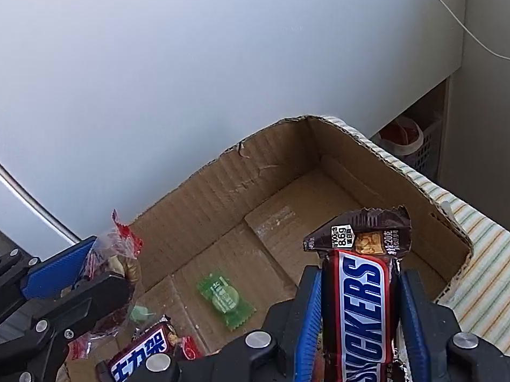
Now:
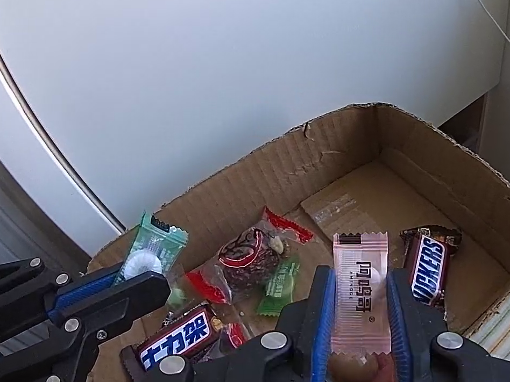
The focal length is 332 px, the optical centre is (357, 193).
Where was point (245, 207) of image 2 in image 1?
[191, 226]
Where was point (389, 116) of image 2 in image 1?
[320, 128]
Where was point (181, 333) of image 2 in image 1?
[143, 348]
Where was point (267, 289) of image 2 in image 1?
[214, 304]
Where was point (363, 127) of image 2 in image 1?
[299, 138]
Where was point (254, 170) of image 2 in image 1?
[195, 192]
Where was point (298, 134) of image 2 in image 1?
[234, 154]
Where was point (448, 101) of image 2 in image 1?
[404, 91]
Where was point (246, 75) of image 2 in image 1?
[185, 94]
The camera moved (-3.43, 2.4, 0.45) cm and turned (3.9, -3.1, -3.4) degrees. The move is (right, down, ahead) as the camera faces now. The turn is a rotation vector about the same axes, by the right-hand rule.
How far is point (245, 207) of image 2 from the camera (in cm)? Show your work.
Same point in image 1: (191, 226)
Lens distortion: too large to triangulate
Estimated depth: about 22.9 cm
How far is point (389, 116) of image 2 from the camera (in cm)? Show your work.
Same point in image 1: (320, 128)
Lens distortion: small
Corrected for the turn = (320, 128) rotated by (-3.9, 3.1, 3.4) degrees = (342, 150)
Disparity in x = 342 - 389 = -47 px
Pixels from centre = 342 - 357 = -15 px
Depth = (focal length * move right - pixels from centre * move ahead) / disparity = (332 * (-3.43) - (-15) * 0.45) / (-47) = (-1138.76 - (-6.75)) / (-47) = -1132.01 / (-47) = 24.1 cm
